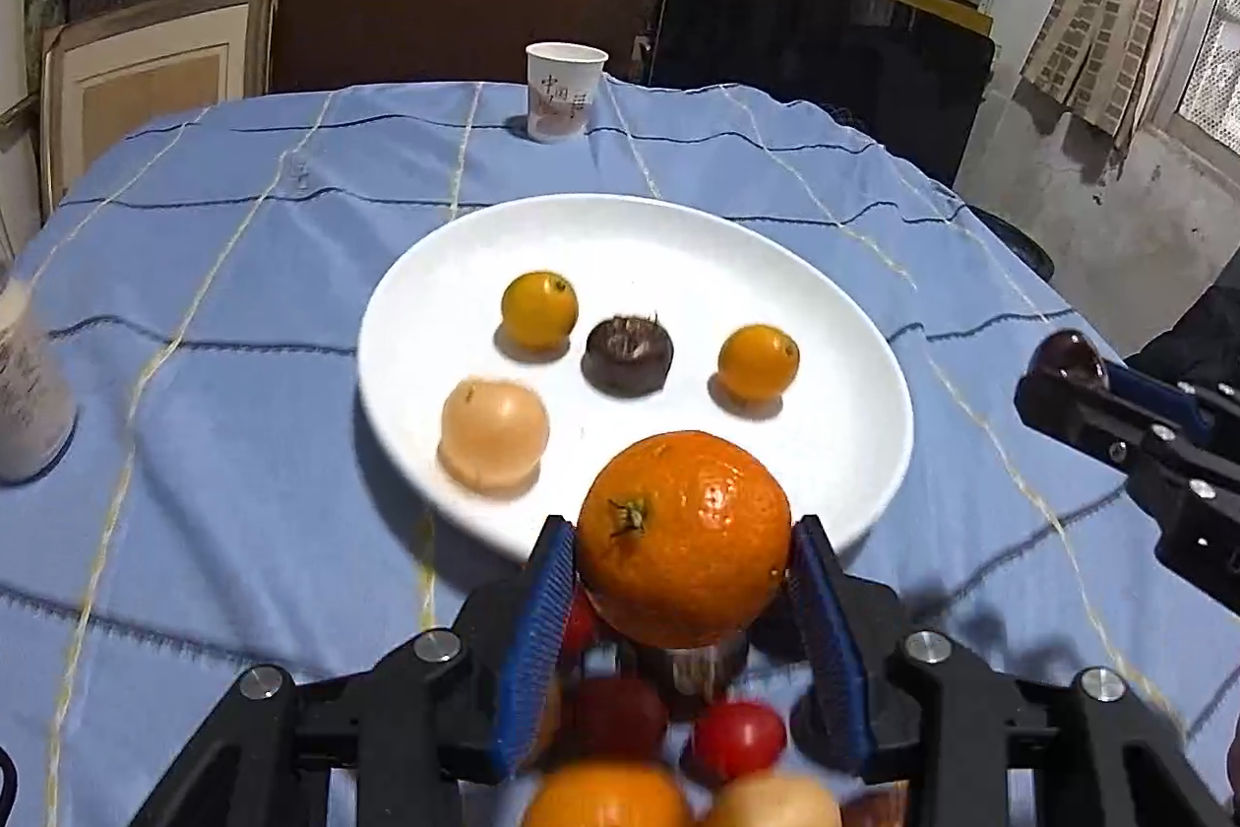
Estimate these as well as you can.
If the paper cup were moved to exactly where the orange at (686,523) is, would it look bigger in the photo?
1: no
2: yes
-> 2
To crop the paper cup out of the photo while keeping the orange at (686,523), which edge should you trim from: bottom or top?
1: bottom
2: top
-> 2
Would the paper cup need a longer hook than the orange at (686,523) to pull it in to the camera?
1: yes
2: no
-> 1
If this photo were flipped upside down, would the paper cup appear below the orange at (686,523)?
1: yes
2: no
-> 1
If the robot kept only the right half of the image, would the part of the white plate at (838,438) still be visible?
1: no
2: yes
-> 2
